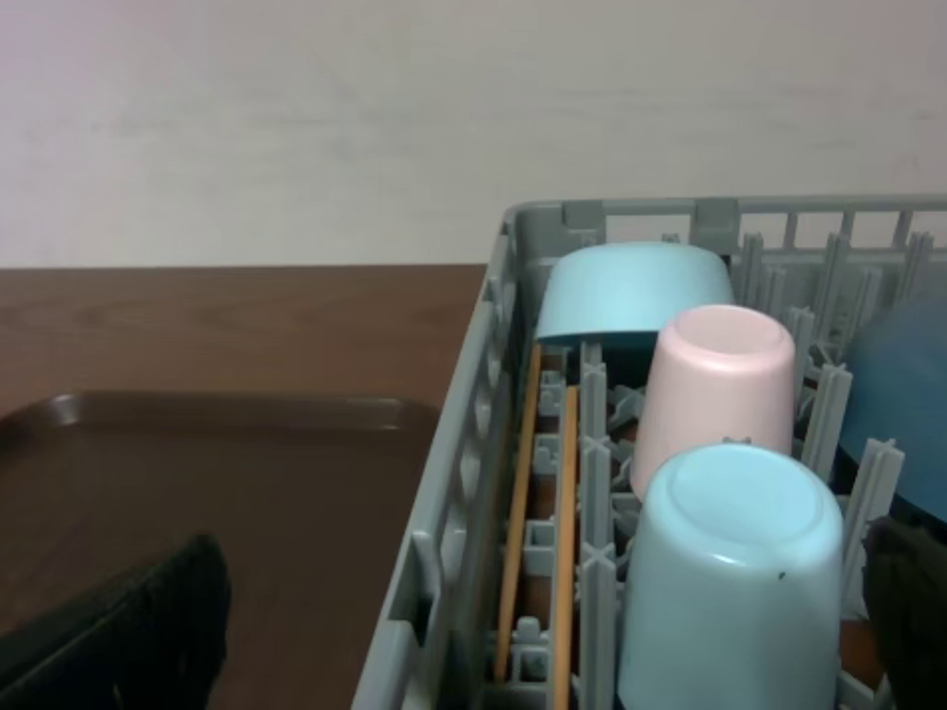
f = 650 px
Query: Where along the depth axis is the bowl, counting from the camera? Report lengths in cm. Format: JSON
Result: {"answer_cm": 32.5}
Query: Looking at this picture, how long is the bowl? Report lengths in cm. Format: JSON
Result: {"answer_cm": 9.9}
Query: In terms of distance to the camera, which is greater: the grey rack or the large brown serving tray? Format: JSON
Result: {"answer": "large brown serving tray"}
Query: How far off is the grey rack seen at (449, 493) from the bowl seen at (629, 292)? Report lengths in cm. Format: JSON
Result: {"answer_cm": 15.1}
